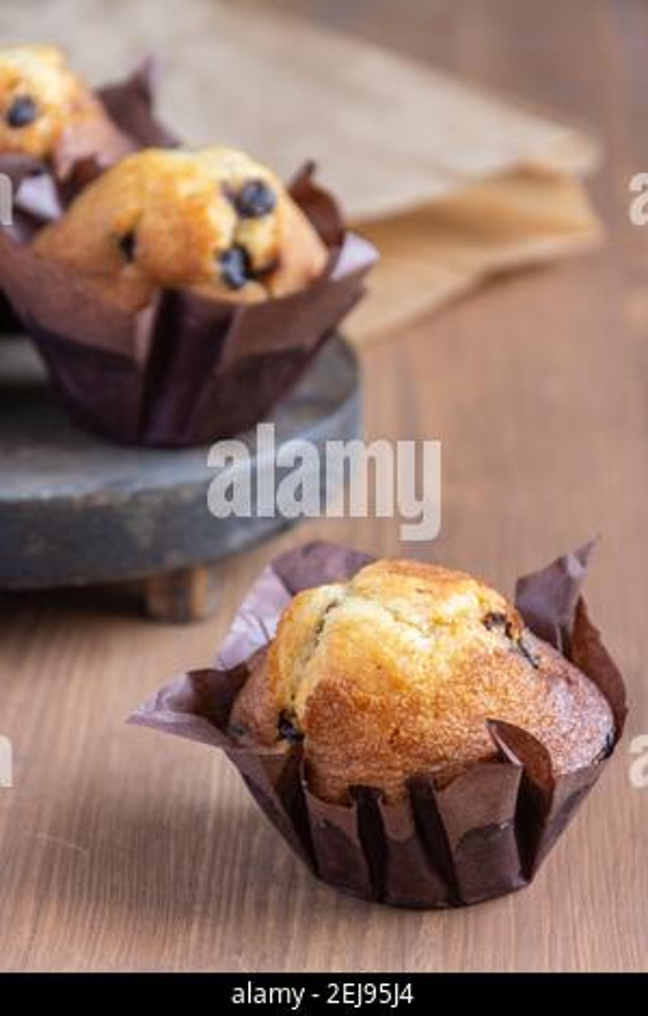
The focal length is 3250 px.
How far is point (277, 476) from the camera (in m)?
0.791
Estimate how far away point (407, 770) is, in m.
0.659
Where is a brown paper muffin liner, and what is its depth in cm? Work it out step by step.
Position in the image: (437, 807)
Opposite edges: (147, 703), (584, 798)
Size in the image = √((584 - 147)² + (798 - 703)²) = 447 px
Real size ≈ 9.2 cm
Depth = focal length × real size / size in the image = 3250 × 9.2 / 447 = 66.9 cm
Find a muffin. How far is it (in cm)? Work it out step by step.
Position in the image: (411, 682)
Opposite edges: (251, 677), (601, 694)
Size in the image = √((601 - 251)² + (694 - 677)²) = 350 px
Real size ≈ 7.2 cm
Depth = focal length × real size / size in the image = 3250 × 7.2 / 350 = 66.9 cm
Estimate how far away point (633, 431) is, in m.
0.912
